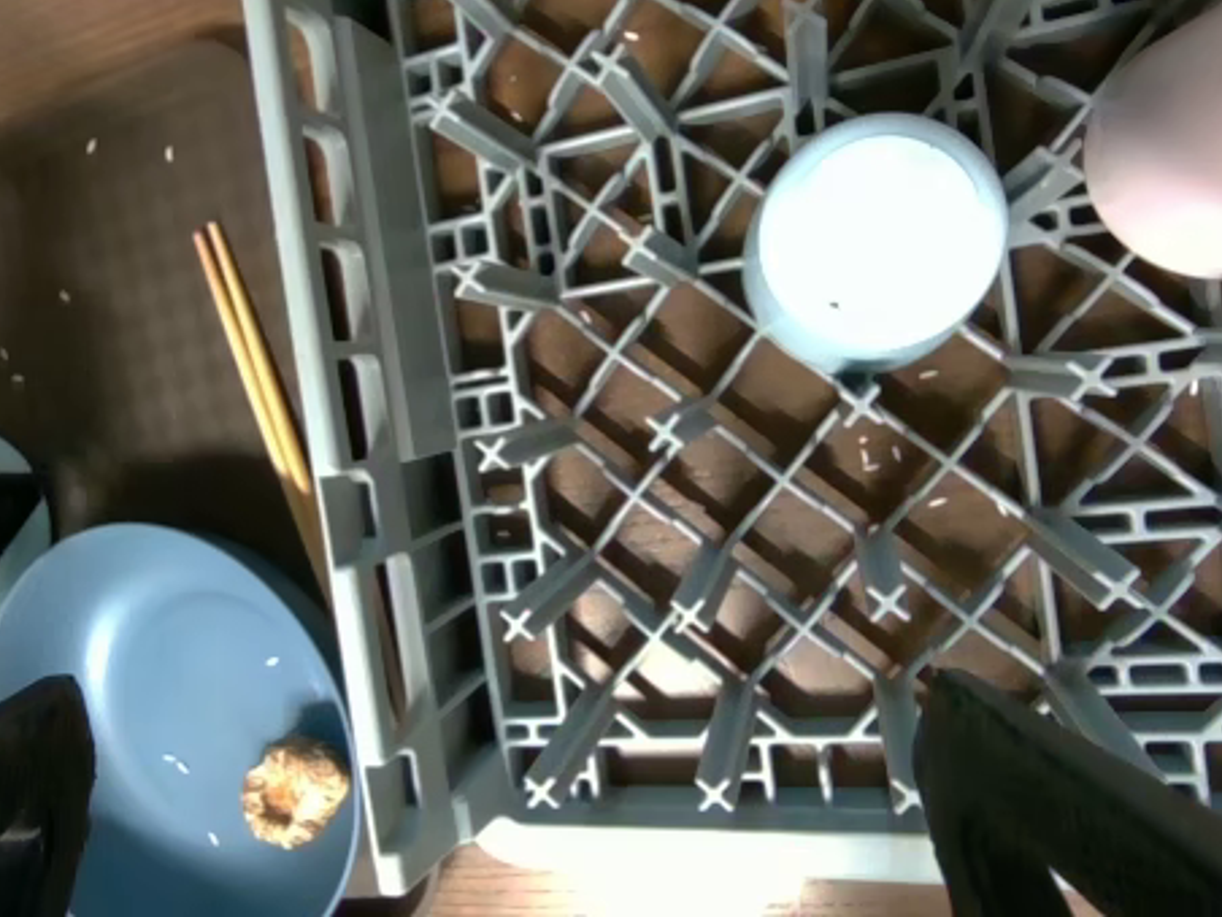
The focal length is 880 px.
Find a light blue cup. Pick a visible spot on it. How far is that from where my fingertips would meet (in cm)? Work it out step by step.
Where the fingertips would meet: at (508, 748), depth ≈ 9.5 cm
Light blue cup: at (877, 236), depth ≈ 21.1 cm
Ahead = object depth − fingertip depth = 21.1 − 9.5 = 11.6 cm
Right of the fingertips ≈ 8.8 cm
Down from the fingertips ≈ -8.0 cm
Total distance = √(ahead² + right² + down²) = √(11.6² + 8.8² + (-8.0)²) = 16.6 cm
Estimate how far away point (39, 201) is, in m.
0.43
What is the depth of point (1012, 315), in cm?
28.2
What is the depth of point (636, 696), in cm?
35.1
